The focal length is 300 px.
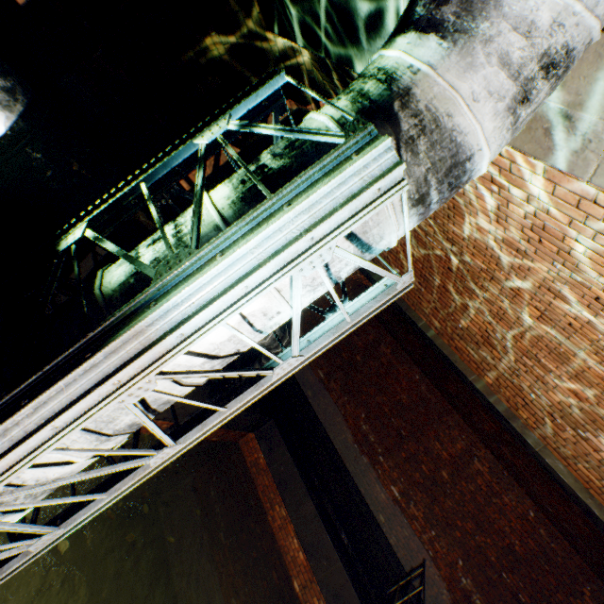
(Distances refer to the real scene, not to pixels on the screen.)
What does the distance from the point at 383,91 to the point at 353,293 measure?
384 inches

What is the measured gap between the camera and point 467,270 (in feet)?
12.8

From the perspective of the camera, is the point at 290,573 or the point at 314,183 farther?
the point at 290,573

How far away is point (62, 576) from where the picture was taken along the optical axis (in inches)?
252

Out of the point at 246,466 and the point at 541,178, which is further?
the point at 246,466

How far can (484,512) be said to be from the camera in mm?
8016

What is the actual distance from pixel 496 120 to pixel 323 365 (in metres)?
10.7

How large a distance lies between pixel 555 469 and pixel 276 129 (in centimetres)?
576

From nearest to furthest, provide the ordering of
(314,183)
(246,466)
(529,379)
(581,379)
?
(314,183), (581,379), (529,379), (246,466)

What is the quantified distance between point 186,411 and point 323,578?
194 inches

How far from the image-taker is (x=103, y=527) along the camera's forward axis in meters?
7.41

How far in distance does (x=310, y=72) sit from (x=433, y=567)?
1112 centimetres

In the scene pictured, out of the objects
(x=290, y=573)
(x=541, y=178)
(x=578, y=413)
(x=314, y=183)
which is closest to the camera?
(x=314, y=183)

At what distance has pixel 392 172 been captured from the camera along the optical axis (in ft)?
2.62

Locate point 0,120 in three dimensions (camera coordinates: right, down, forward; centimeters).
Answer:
(-171, -103, 171)

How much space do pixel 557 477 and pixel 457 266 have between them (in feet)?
11.3

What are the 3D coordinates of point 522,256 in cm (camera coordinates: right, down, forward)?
(204, -42, 279)

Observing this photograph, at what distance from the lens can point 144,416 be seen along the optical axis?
1.05 metres

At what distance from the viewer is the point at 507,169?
2070mm

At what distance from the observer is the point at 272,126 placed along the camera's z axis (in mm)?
1005

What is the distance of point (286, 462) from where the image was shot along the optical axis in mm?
8062

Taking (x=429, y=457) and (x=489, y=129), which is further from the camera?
(x=429, y=457)

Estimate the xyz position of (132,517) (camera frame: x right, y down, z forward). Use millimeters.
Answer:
(-4597, 5852, 8195)
